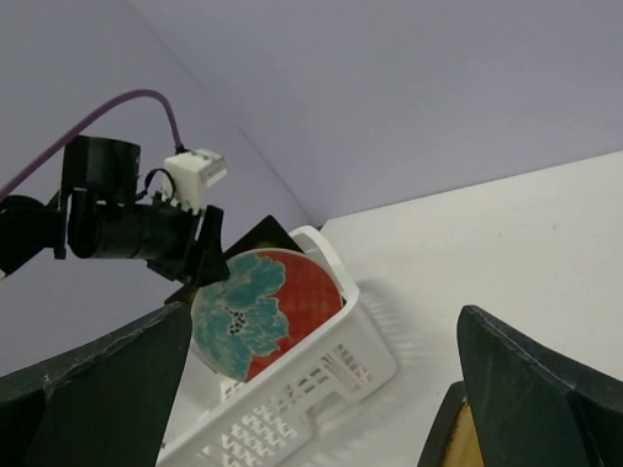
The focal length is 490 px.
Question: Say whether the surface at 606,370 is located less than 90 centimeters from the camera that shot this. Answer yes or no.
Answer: yes

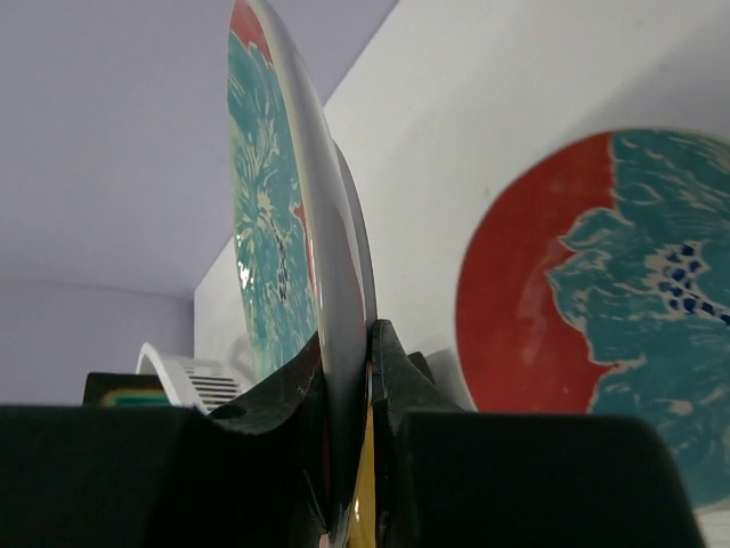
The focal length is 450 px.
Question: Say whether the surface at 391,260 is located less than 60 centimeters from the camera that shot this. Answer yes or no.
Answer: yes

